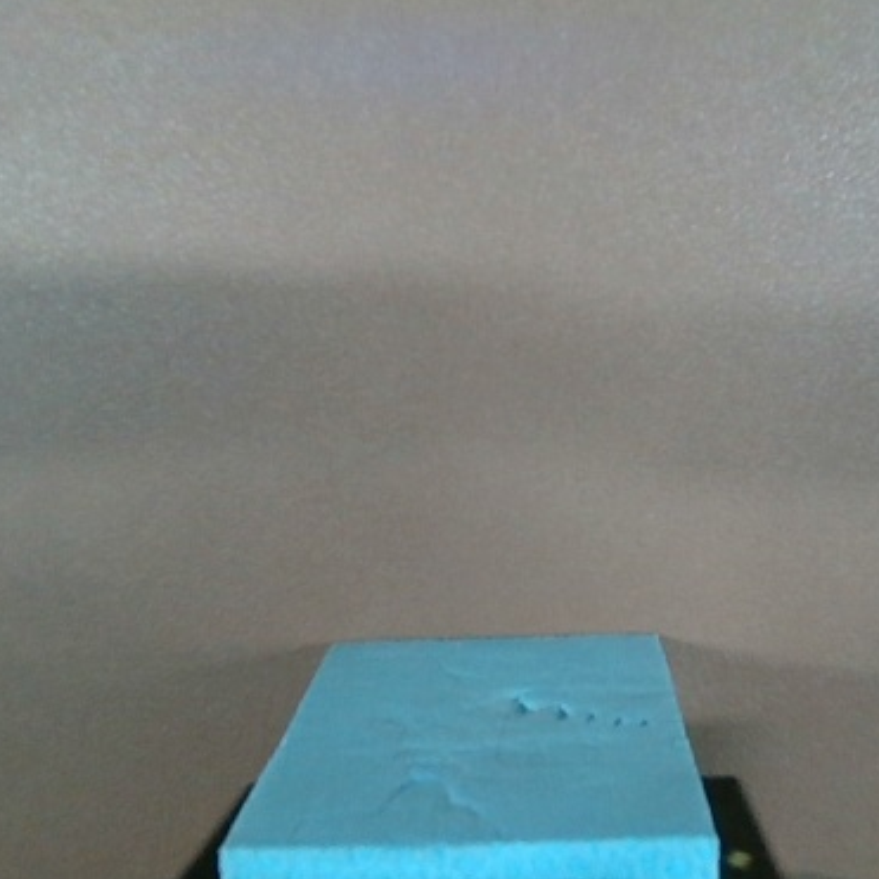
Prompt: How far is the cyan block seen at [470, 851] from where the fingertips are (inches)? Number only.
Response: 2

